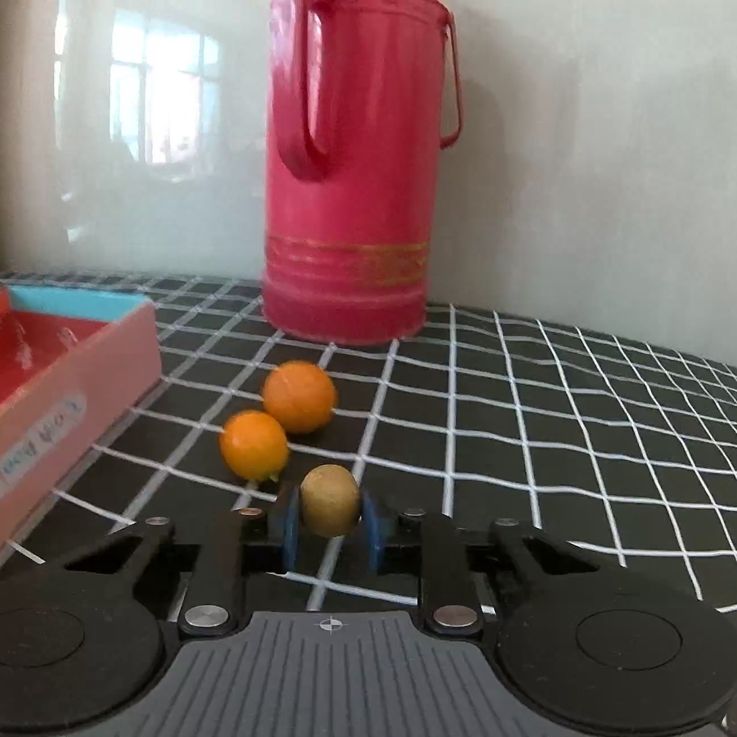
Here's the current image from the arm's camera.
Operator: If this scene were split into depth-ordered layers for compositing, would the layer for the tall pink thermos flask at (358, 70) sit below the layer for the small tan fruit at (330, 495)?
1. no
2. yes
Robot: 2
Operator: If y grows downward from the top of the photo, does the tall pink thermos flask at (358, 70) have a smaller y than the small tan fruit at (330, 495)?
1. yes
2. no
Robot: 1
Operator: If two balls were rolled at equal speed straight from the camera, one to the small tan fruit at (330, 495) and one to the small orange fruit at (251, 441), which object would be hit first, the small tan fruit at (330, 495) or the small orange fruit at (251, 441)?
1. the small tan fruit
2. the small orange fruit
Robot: 1
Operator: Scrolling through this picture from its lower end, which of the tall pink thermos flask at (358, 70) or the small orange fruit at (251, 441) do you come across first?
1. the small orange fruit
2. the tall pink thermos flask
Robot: 1
